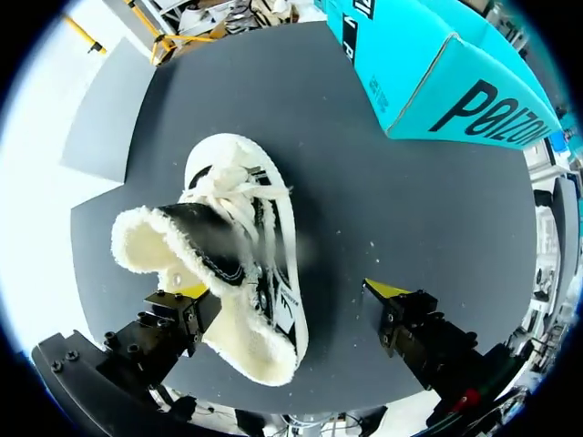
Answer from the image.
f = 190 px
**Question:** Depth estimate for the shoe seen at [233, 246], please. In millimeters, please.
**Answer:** 108 millimeters

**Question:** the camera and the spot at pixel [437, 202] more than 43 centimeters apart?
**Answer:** No

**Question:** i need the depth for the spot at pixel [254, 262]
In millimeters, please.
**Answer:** 119 millimeters

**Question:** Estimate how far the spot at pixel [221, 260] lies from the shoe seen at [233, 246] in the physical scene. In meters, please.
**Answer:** 0.020 meters

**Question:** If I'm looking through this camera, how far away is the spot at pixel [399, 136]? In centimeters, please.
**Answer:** 18.3 centimeters

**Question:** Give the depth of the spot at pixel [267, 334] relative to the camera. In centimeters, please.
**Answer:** 10.6 centimeters

